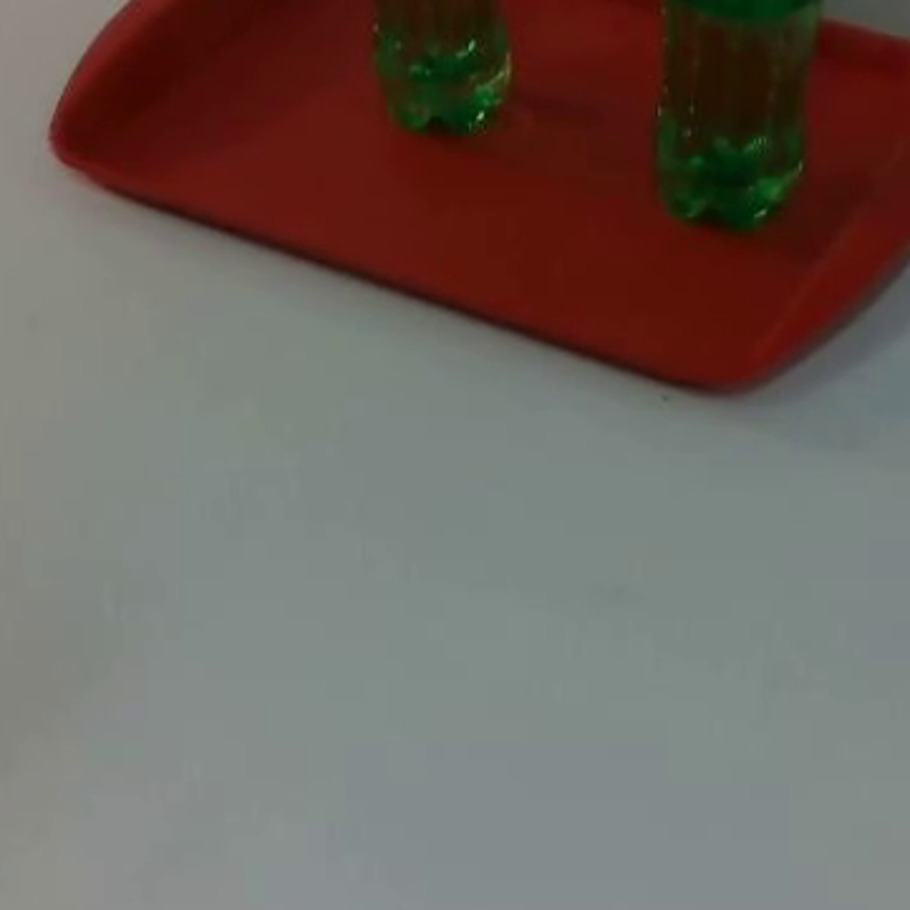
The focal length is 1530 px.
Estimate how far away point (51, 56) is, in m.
0.752
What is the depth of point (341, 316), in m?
0.620
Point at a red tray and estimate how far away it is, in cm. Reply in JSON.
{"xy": [223, 107], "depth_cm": 71.2}
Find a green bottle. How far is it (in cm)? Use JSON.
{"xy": [739, 31], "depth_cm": 58.1}
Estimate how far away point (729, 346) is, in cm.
59.6
